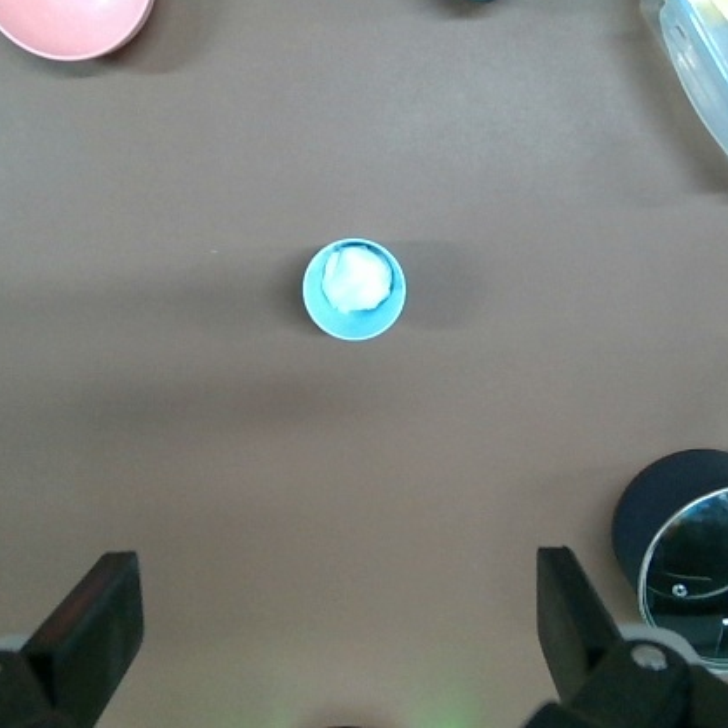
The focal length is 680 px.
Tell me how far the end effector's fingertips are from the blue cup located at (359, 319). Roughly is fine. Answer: 40 cm
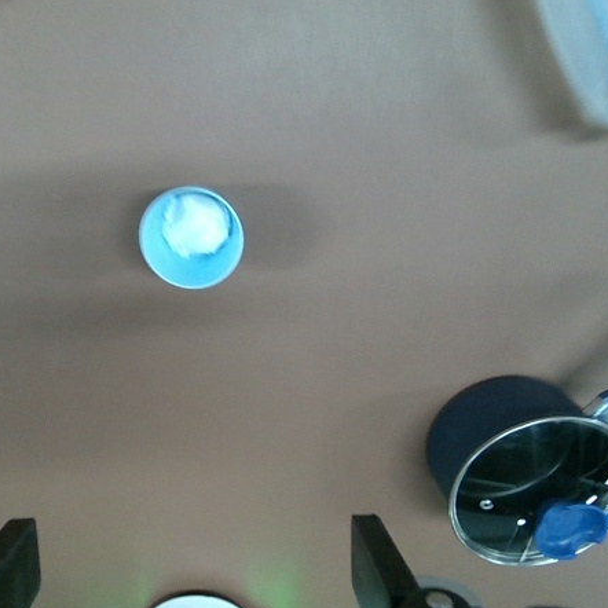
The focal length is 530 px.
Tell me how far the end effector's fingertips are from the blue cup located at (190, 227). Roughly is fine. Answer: 34 cm
